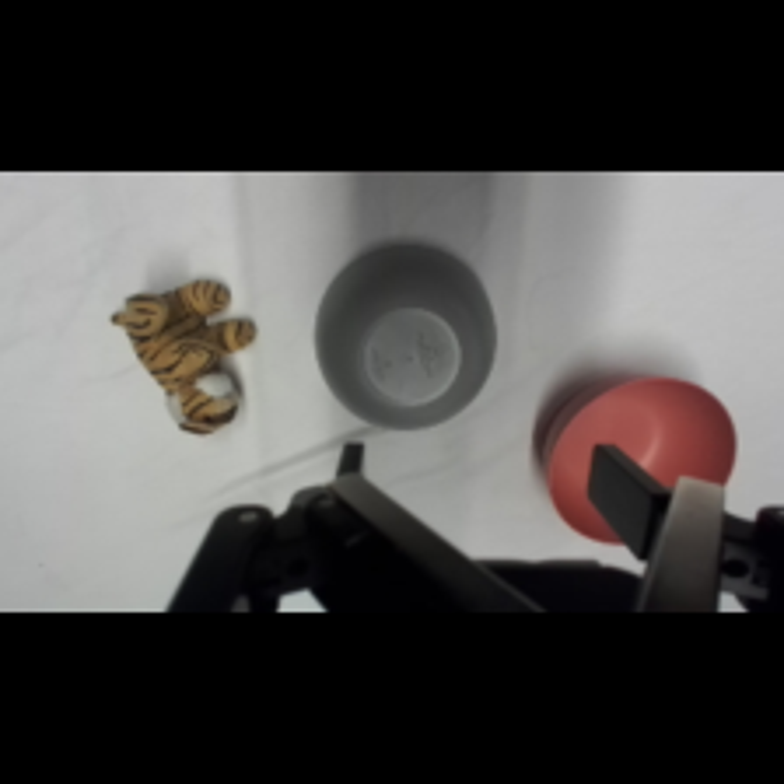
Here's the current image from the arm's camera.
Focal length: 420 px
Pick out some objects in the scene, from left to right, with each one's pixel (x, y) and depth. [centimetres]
1. tiger plush toy: [173, 337]; 35.6 cm
2. gray bowl: [407, 337]; 35.3 cm
3. red bowl: [673, 428]; 44.5 cm

